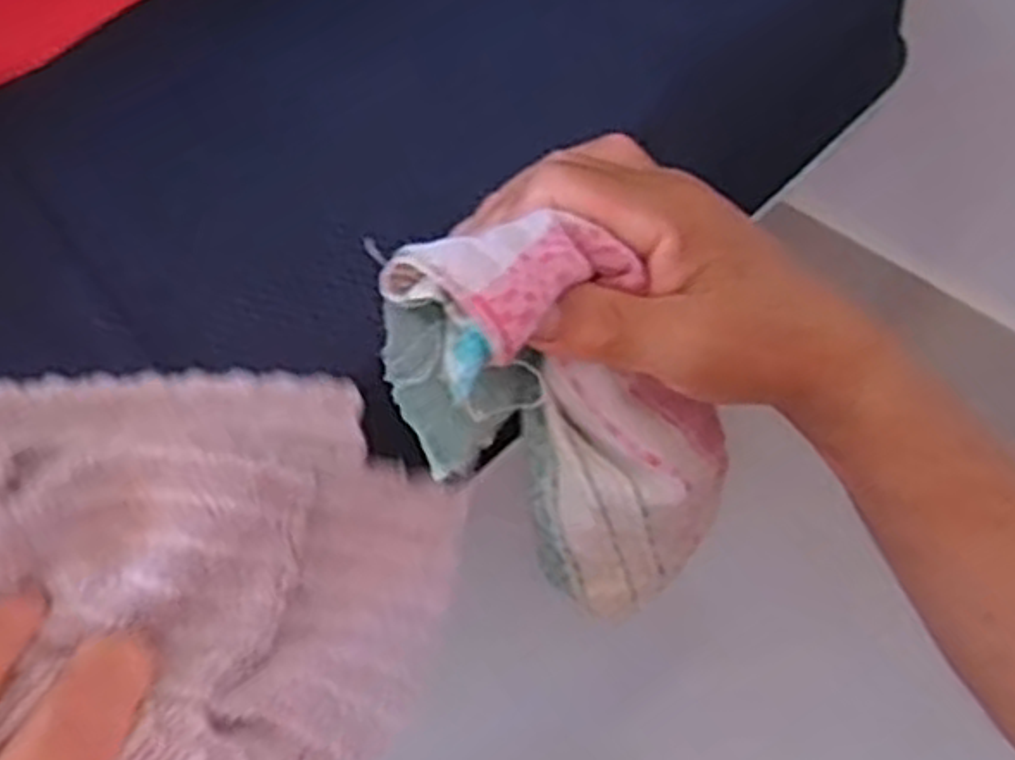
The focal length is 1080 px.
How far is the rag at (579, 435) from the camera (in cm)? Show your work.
Edges: (453, 233), (639, 605)
Actual size: about 13.2 cm
Size in pixels = sqrt((639 - 453)^2 + (605 - 233)^2) = 416 px
Depth = focal length * actual size / size in pixels = 1080 * 13.2 / 416 = 34.3 cm
